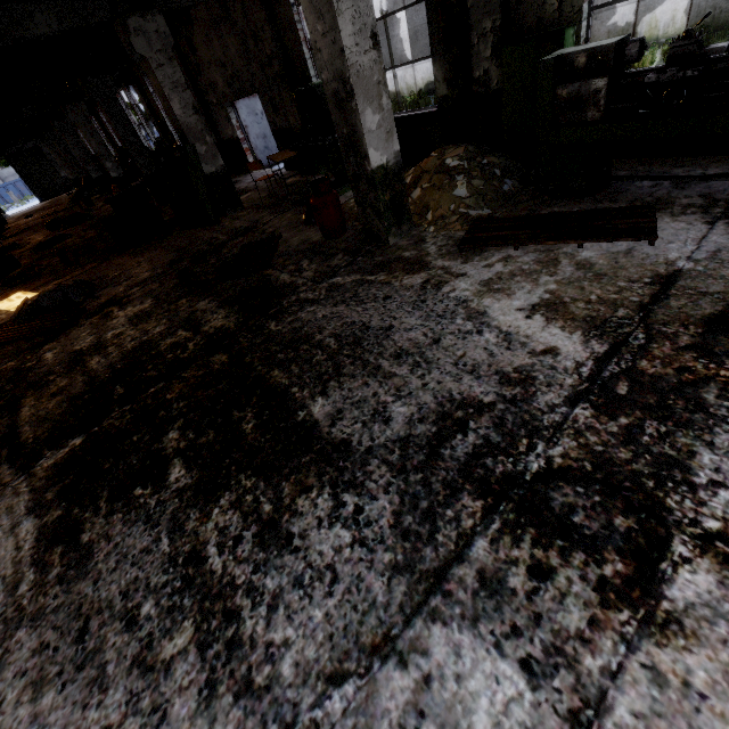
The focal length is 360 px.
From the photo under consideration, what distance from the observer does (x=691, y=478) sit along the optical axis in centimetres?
198

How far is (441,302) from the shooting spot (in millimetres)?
3895

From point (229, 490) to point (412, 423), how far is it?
1.48 m

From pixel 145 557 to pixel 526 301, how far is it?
12.4 ft

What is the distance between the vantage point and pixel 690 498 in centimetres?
191

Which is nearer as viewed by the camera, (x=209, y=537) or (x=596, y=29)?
(x=209, y=537)

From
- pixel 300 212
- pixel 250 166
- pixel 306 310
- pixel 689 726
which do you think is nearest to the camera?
pixel 689 726

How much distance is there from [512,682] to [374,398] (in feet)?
6.39

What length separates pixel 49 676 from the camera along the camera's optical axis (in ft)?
6.89

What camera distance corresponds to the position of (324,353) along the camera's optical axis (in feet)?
12.4

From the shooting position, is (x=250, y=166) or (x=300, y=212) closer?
(x=300, y=212)

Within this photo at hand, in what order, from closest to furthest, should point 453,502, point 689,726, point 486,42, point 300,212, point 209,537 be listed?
point 689,726, point 453,502, point 209,537, point 486,42, point 300,212

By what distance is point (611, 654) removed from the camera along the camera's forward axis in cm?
156

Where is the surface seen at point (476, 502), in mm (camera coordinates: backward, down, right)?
(-2191, 832, 675)

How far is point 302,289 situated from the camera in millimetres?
5031

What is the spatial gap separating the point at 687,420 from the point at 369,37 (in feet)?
15.9

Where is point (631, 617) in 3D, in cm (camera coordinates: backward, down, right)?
(-162, 113, 119)

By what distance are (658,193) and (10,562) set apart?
24.3 feet

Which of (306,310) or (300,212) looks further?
(300,212)

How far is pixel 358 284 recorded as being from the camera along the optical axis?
186 inches

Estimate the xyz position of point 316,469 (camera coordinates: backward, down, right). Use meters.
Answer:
(-2.69, 0.78, -0.36)

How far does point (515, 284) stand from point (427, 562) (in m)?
2.88

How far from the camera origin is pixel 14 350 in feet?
20.6
